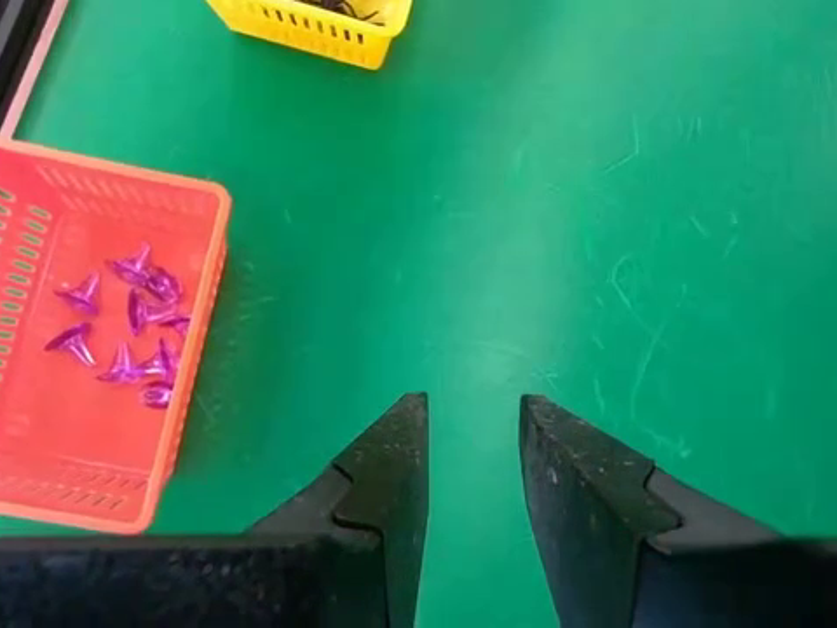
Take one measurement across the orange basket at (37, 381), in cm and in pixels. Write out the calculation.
Actual span ~ 15.1 cm
Endpoints: (4, 514), (94, 159)
Span in pixels = sqrt((94 - 4)**2 + (514 - 159)**2) = 366 px
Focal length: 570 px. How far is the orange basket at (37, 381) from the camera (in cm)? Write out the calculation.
Depth = focal length * actual span / span in pixels = 570 * 15.1 / 366 = 23.5 cm
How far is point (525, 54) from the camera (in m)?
0.342
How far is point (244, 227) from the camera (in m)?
0.308
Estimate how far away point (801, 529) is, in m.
0.318
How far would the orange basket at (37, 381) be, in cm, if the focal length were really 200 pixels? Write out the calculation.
Depth = focal length * actual span / span in pixels = 200 * 15.1 / 366 = 8.3 cm
